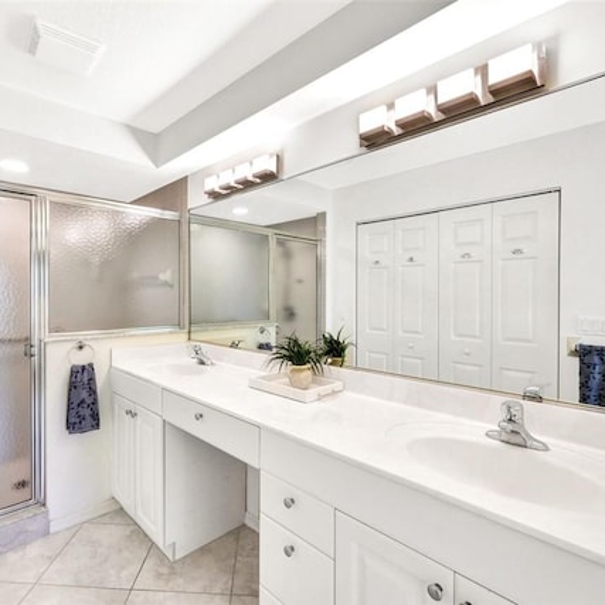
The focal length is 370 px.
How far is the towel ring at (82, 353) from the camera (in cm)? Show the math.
Edges: (66, 355), (95, 355)
Actual size ≈ 16.9 cm
Apparent size = 95 - 66 = 29 px
Depth = focal length · actual size / apparent size = 370 · 16.9 / 29 = 215.6 cm
